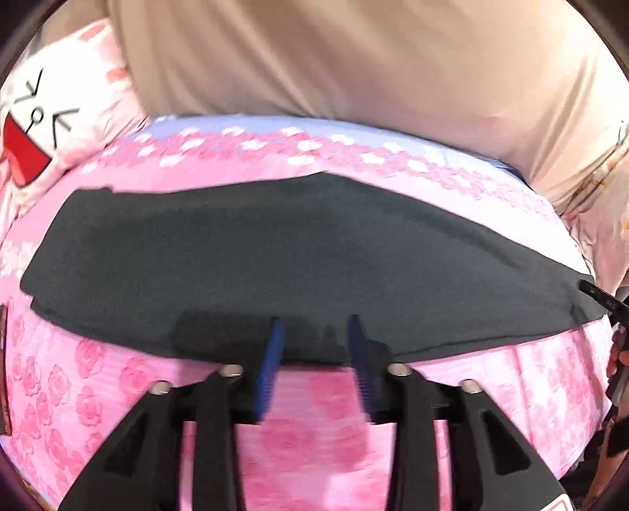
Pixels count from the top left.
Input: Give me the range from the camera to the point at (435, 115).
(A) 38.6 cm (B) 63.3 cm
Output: A
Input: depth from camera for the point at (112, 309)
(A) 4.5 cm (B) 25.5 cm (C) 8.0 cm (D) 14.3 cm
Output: D
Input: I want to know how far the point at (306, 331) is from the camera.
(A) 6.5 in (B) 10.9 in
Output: A
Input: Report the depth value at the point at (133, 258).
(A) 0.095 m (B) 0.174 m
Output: B
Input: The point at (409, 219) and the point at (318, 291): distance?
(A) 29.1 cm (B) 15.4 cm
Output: B
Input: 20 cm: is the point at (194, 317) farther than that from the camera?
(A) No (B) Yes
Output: A
